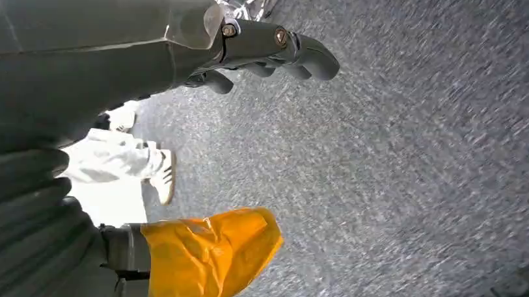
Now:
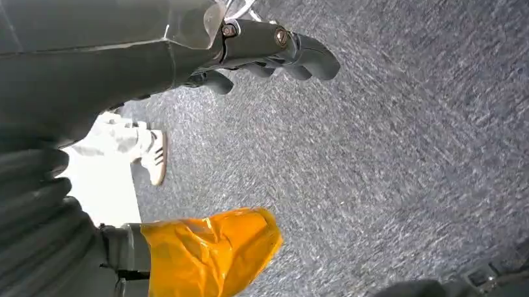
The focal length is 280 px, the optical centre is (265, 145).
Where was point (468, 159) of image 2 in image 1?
[466, 180]
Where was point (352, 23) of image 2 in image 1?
[349, 45]
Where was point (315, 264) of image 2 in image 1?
[318, 286]
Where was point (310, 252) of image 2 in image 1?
[312, 273]
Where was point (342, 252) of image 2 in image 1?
[344, 274]
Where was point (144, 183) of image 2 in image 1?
[153, 202]
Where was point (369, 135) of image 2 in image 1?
[368, 155]
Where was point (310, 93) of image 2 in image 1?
[311, 113]
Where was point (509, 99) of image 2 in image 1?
[504, 120]
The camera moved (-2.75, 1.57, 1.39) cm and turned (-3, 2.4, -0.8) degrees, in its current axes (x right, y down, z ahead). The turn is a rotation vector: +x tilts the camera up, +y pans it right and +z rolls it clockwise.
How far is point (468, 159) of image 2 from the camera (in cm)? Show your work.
Same point in image 1: (466, 180)
Lens distortion: small
Corrected for the turn = (466, 180) rotated by (3, -2.4, 0.8) degrees = (447, 167)
Parallax in x = 447 - 468 = -21 px
Pixels from centre = 447 - 265 = 182 px
Depth = (focal length * move right - pixels from centre * move ahead) / parallax = (280 * (-2.75) - 182 * 1.39) / (-21) = (-770 - 252.98) / (-21) = -1022.98 / (-21) = 48.7 cm
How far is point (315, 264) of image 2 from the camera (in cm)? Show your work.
Same point in image 1: (318, 286)
Lens distortion: small
Corrected for the turn = (318, 286) rotated by (3, -2.4, 0.8) degrees = (303, 268)
Parallax in x = 303 - 315 = -12 px
Pixels from centre = 303 - 265 = 38 px
Depth = (focal length * move right - pixels from centre * move ahead) / parallax = (280 * (-2.75) - 38 * 1.39) / (-12) = (-770 - 52.82) / (-12) = -822.82 / (-12) = 68.6 cm
